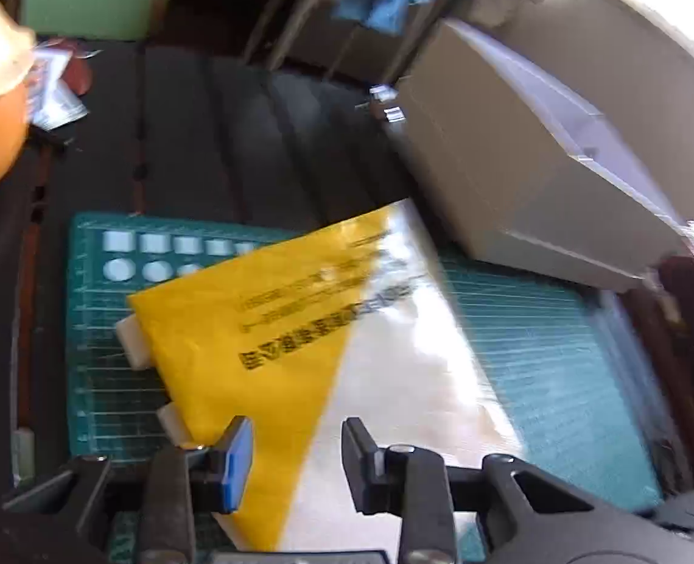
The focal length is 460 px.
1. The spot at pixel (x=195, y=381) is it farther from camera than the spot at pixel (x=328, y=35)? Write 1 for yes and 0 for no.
0
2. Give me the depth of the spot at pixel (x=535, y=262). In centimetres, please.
37.4 cm.
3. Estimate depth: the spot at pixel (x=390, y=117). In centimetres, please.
44.9 cm.
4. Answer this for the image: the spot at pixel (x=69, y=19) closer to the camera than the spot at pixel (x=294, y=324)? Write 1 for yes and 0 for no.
0
